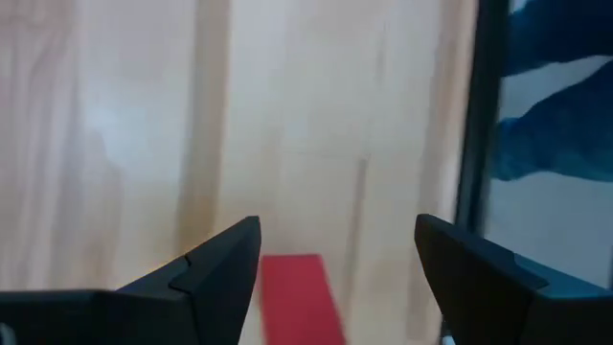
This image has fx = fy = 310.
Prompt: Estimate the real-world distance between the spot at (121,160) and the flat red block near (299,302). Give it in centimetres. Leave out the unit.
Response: 9.7

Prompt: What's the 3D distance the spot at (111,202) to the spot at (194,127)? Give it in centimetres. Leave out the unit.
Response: 4.8

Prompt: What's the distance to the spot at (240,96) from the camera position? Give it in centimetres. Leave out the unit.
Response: 14.3

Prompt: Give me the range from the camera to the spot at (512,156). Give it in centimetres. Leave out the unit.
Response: 17.9

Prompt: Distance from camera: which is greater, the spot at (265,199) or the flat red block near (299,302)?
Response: spot at (265,199)

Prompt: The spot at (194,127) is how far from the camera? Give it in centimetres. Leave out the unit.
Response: 13.9

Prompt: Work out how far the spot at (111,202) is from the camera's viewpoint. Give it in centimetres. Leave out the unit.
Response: 13.4

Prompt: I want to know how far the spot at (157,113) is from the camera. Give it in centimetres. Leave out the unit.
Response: 13.5

